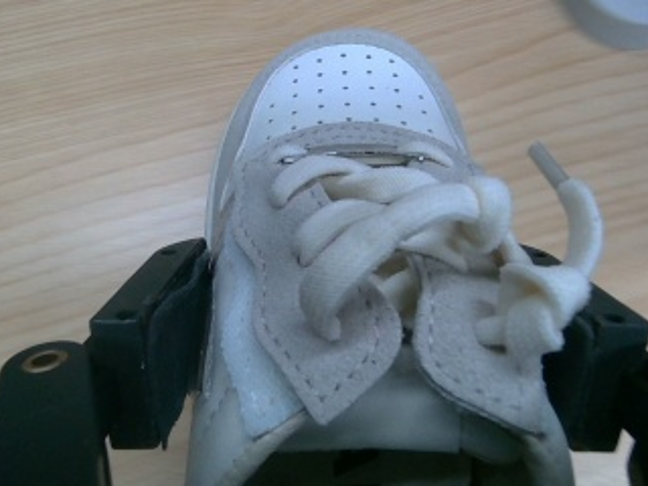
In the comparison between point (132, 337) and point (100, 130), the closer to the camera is point (132, 337).
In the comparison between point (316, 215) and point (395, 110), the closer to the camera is point (316, 215).
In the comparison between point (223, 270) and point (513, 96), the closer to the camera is point (223, 270).
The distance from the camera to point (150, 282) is 76 millimetres.
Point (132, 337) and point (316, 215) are 33 millimetres apart.
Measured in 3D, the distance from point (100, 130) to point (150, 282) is 100 millimetres.
